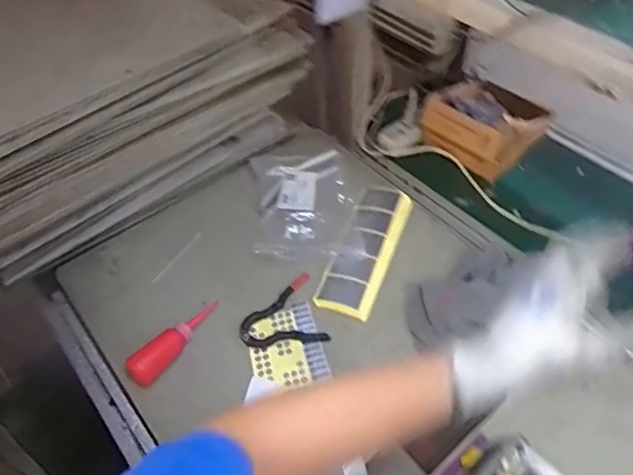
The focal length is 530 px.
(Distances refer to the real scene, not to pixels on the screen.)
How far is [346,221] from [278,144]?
26.1cm

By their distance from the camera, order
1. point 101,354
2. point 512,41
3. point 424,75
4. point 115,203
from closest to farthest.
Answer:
point 512,41 → point 101,354 → point 115,203 → point 424,75

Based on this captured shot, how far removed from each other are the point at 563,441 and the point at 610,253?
0.405m

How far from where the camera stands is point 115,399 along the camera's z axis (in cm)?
78.4

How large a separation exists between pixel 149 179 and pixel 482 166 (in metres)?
0.626

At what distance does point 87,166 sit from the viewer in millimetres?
824

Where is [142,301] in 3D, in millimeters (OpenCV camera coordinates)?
(-289, 107, 882)

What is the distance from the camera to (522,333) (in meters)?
0.395

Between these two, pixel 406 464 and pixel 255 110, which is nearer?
pixel 406 464

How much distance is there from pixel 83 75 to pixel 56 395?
0.993 meters

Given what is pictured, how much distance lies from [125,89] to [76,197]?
19.6cm

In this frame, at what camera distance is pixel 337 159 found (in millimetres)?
1030

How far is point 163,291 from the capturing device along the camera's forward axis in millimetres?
891

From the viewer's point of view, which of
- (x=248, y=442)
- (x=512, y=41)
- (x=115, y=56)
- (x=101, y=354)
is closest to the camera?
(x=248, y=442)

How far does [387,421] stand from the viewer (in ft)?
1.270

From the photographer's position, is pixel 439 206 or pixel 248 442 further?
pixel 439 206

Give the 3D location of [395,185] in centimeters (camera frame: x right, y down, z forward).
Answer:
(15.0, -9.9, 101.5)

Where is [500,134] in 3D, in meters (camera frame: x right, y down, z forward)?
(0.336, -0.187, 0.969)

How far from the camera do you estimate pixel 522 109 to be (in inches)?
43.41

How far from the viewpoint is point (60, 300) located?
35.50 inches

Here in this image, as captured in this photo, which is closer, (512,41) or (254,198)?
(512,41)

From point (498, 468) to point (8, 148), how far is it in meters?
0.693

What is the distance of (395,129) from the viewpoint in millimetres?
1066
